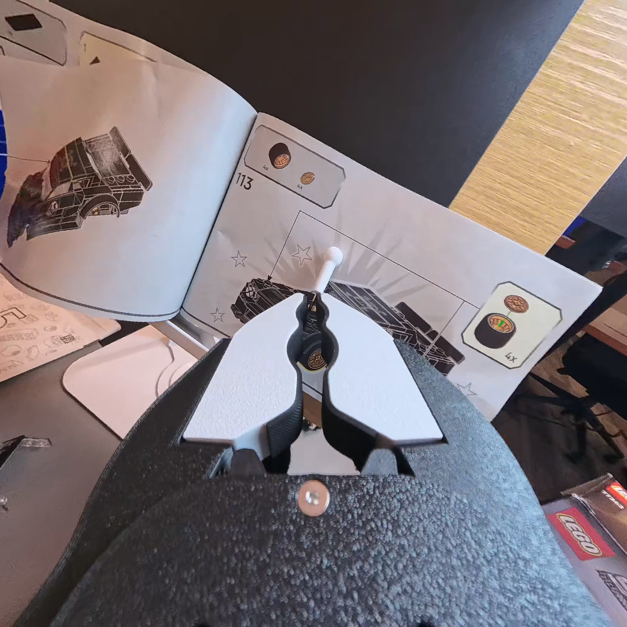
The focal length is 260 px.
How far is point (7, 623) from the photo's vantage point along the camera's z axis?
0.157 metres

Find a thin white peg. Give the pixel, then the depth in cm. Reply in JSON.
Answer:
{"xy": [327, 268], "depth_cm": 13.6}

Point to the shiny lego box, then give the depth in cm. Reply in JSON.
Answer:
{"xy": [597, 549], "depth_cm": 19.6}

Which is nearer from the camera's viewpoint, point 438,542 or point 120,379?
point 438,542

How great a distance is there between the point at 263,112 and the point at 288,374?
13.6 cm

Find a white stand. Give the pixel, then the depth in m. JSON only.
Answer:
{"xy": [112, 380], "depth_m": 0.280}

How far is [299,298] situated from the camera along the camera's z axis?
11.9 centimetres

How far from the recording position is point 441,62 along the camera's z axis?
0.383 ft

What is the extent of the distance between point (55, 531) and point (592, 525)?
39.8 centimetres

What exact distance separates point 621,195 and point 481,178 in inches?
5.57

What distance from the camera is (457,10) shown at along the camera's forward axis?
11.2 cm

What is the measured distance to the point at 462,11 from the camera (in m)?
0.112

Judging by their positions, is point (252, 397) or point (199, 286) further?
point (199, 286)

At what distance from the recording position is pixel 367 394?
7.5 cm

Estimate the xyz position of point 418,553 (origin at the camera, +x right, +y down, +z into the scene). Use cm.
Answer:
(1.7, 3.9, 4.3)

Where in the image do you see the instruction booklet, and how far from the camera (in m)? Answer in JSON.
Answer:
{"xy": [390, 237], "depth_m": 0.132}

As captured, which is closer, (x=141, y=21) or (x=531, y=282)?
(x=531, y=282)

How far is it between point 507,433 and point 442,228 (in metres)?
1.905

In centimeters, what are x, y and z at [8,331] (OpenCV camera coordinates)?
(-32.4, 1.9, 27.9)

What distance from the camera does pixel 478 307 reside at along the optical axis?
5.06 inches

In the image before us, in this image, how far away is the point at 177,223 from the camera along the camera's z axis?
142 mm
